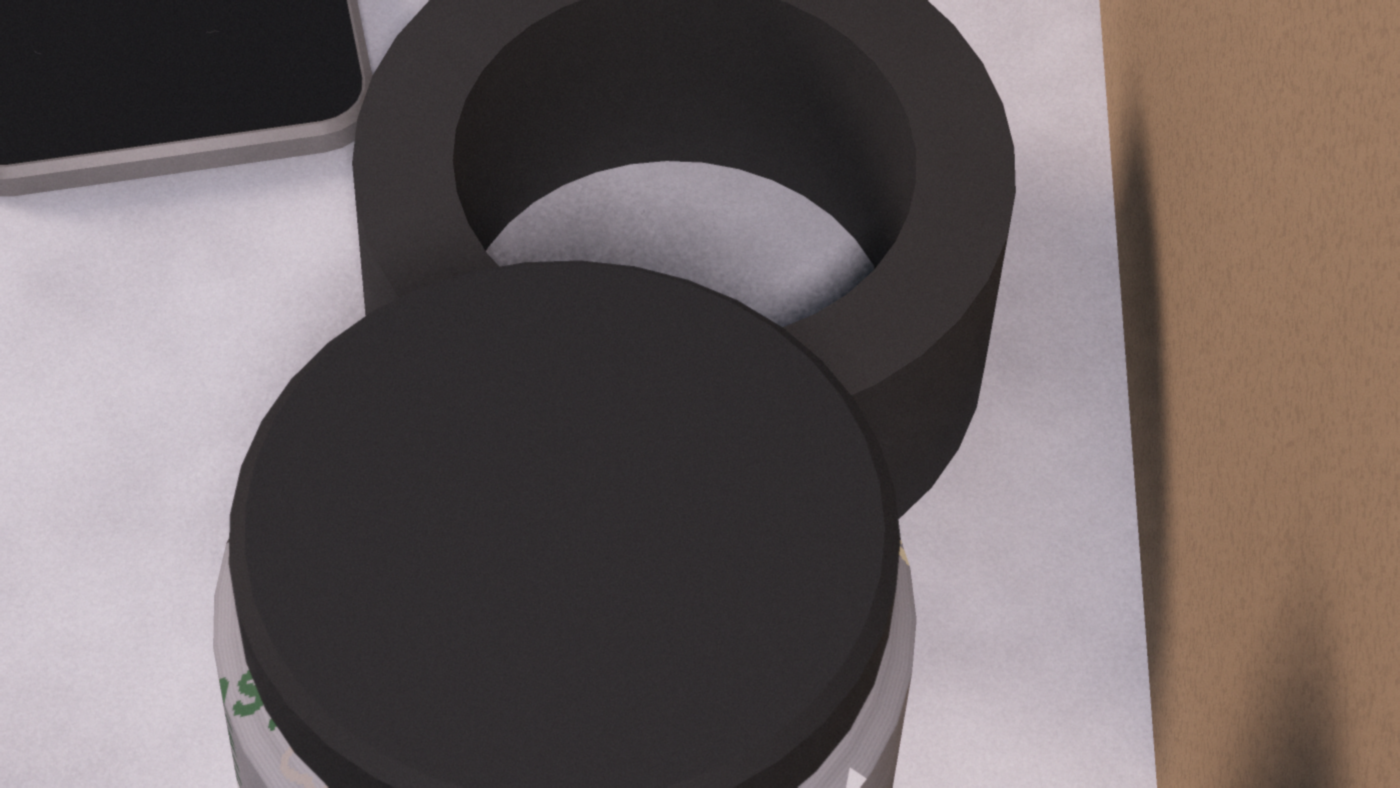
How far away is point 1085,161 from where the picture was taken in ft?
1.960

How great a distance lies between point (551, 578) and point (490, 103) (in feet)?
0.634

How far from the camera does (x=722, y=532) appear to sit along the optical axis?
0.377 meters

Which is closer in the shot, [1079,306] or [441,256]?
[441,256]

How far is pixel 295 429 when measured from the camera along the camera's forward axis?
15.09 inches

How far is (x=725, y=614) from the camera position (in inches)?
14.59

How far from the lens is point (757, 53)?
566 mm

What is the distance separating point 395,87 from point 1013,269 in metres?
0.118

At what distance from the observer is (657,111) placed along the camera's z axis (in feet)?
1.910

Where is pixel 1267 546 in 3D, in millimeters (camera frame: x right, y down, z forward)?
(76, 20, 437)

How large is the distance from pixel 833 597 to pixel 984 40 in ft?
0.854

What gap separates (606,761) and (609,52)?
0.230 metres

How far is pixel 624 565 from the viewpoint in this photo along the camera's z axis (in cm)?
37.4

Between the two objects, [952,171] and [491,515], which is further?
[952,171]

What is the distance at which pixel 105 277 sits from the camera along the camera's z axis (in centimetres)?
57.5

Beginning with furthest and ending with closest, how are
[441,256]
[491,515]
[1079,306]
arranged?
[1079,306], [441,256], [491,515]

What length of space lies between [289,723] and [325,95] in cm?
24.1

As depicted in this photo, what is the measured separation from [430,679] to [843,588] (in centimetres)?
4.8

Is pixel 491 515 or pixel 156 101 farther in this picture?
pixel 156 101

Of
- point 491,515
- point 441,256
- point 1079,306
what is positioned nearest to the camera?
point 491,515

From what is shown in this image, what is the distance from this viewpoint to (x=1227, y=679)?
46.3cm

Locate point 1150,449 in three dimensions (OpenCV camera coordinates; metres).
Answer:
(0.075, 0.009, 0.540)

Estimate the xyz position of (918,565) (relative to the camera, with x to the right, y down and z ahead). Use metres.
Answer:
(0.037, 0.029, 0.546)
